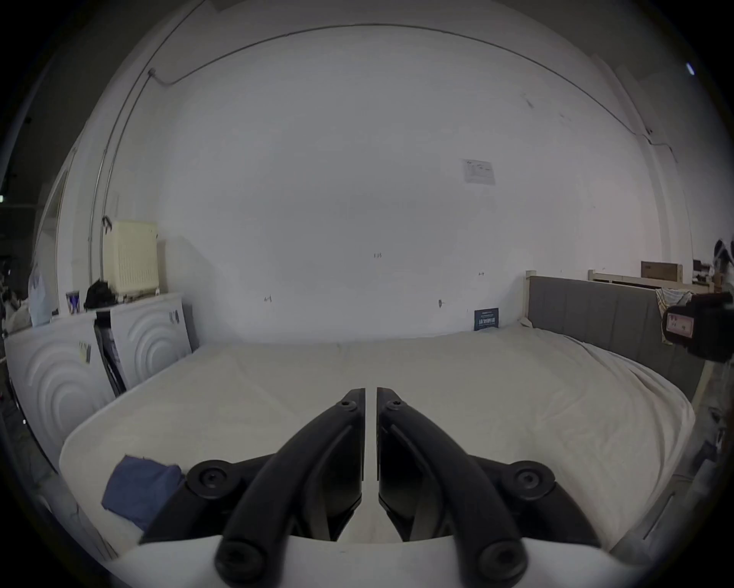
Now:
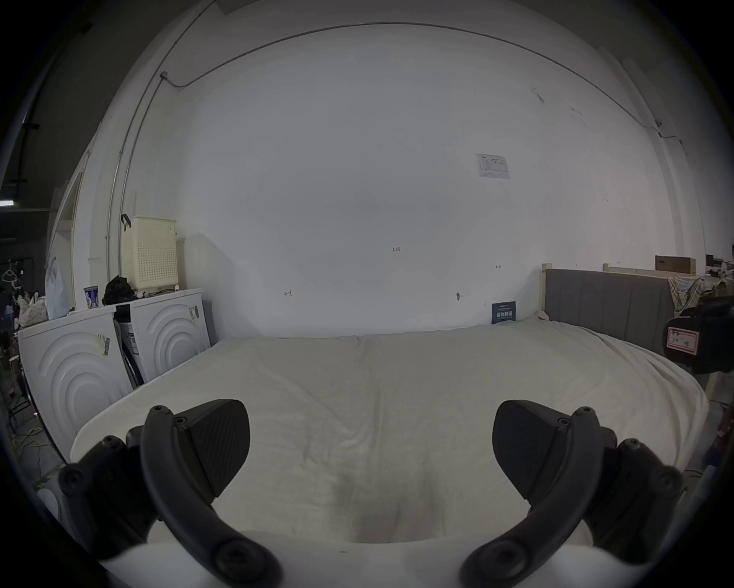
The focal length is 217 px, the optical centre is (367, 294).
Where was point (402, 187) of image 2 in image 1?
[385, 192]
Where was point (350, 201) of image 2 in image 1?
[332, 205]
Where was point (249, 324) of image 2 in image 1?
[229, 329]
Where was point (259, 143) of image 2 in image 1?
[242, 144]
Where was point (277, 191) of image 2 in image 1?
[258, 193]
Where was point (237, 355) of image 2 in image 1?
[217, 363]
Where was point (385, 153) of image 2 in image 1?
[369, 157]
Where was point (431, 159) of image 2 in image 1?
[415, 163]
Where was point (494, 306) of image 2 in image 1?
[477, 312]
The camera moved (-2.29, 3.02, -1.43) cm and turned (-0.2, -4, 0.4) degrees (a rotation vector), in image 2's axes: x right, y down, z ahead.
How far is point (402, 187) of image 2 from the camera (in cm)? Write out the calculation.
In image 1: (385, 192)
Lens distortion: too large to triangulate
Estimated depth ≈ 111.6 cm
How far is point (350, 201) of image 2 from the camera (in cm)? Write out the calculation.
In image 1: (332, 205)
Lens distortion: small
Corrected for the turn = (332, 205) rotated by (0.2, 4, -0.4) degrees = (347, 205)
Shift in y = 205 − 201 = 4 px, too small to triangulate
Estimated depth ≈ 114.4 cm
